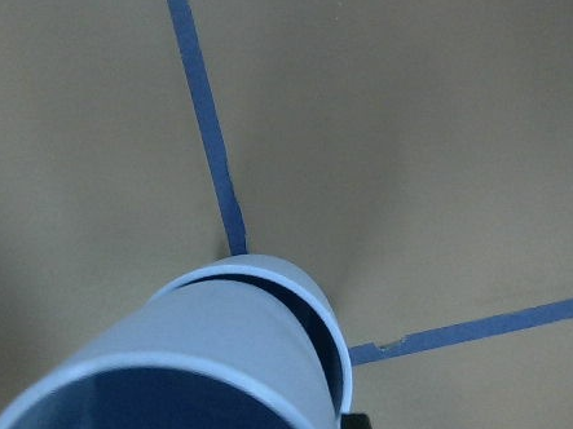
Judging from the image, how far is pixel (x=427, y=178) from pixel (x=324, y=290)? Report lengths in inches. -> Straight line: 3 in.
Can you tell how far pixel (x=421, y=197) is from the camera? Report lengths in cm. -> About 29 cm.
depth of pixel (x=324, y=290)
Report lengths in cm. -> It's 30 cm away.
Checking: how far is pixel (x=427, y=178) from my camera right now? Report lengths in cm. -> The camera is 29 cm from pixel (x=427, y=178).
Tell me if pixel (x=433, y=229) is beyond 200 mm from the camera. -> yes
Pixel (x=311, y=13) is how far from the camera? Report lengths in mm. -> Somewhere near 285 mm.
